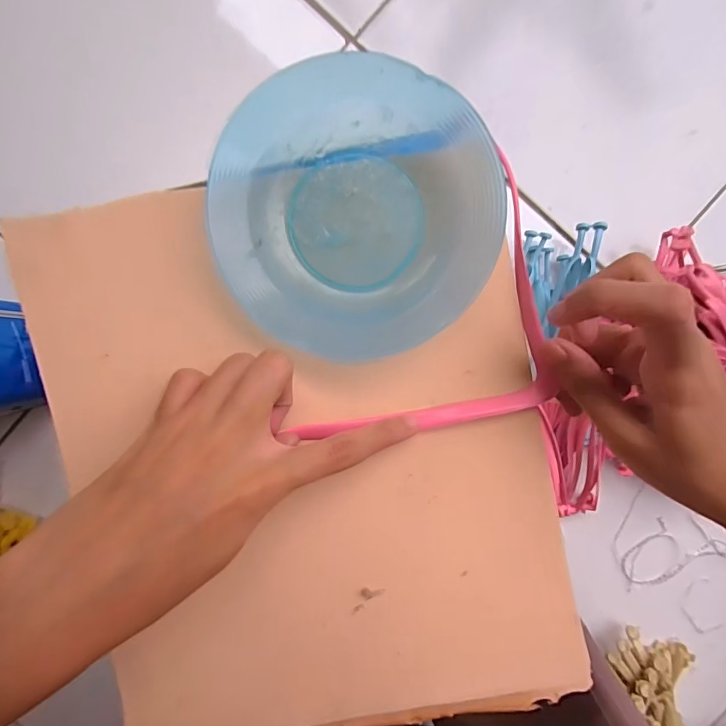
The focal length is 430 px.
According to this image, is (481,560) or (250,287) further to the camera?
(481,560)

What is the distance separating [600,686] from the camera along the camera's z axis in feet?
0.762

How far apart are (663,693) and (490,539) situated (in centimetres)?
39.8

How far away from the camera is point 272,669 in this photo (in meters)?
0.218

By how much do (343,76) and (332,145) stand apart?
29 millimetres

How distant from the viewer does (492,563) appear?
21.8 cm

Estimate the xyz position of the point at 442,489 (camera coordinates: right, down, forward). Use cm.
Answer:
(4.1, 6.5, 22.1)

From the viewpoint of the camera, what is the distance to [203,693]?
21.9 cm

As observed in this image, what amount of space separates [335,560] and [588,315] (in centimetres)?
16.5

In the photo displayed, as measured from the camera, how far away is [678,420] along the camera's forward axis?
16.9 centimetres

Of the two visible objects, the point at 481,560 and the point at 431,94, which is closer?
the point at 431,94

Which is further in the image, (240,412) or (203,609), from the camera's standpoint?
(203,609)

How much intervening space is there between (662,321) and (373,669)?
21.0 cm

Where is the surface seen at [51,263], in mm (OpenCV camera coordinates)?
(-155, -50, 213)

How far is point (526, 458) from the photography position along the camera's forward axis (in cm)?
21.9

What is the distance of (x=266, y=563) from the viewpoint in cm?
21.4

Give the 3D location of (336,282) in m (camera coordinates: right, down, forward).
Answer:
(-0.013, -0.039, 0.210)

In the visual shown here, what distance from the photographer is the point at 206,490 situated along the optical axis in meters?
0.166

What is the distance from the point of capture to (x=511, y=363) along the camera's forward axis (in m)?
0.218

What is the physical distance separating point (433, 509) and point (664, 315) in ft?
0.446

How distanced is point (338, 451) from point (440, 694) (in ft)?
0.462
